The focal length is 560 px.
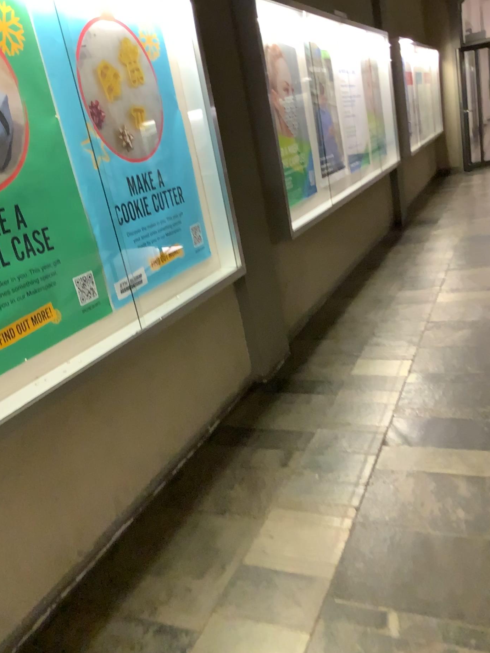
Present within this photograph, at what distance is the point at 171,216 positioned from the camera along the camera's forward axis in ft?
8.61

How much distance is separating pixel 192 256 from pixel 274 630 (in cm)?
171

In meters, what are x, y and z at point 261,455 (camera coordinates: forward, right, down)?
(2.67, 0.08, 0.61)

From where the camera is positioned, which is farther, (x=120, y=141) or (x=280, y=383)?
(x=280, y=383)

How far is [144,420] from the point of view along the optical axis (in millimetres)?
2486

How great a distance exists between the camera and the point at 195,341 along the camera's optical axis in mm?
2856

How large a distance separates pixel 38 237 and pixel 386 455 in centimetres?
168

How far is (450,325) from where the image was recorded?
3.76 meters

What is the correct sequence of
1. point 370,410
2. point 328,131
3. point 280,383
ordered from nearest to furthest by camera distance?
point 370,410, point 280,383, point 328,131

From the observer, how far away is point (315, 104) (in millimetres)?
4467

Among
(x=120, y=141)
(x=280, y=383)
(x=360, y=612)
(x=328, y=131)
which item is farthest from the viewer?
(x=328, y=131)

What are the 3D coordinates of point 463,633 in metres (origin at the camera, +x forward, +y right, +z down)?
(1.59, 0.61, 0.86)

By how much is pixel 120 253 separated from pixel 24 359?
64 cm

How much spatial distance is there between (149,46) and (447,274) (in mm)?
3223

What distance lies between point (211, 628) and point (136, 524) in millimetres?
698

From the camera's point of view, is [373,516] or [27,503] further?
[373,516]

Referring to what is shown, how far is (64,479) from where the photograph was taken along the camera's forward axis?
205 centimetres

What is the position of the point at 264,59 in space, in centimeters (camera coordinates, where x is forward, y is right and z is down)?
(341, 12, -162)

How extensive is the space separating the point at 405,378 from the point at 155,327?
149cm

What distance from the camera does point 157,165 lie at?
8.46 ft

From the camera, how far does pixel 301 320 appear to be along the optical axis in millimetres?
4131

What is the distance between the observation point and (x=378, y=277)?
499cm

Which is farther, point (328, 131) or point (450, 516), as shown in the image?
point (328, 131)
